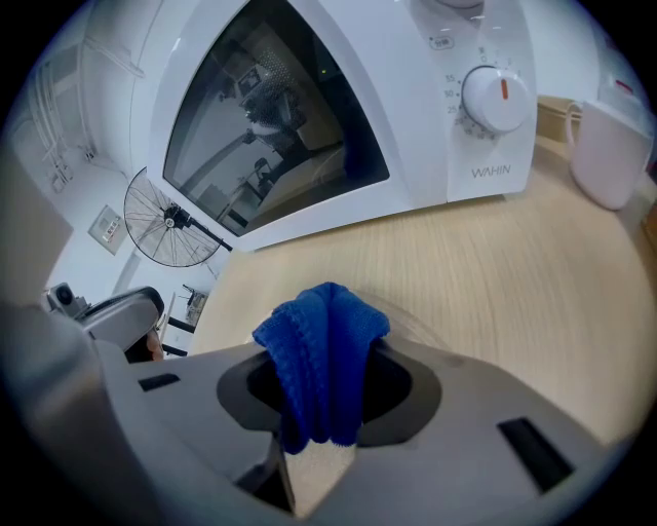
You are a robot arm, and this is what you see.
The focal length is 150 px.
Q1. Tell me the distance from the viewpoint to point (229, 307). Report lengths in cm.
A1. That's 25.9 cm.

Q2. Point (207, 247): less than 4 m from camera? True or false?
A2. True

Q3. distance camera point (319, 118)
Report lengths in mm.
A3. 90 mm from the camera.

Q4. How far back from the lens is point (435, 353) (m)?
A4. It's 0.068 m away.

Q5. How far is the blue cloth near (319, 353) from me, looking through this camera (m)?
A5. Around 0.083 m.

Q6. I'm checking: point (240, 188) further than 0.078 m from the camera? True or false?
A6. True

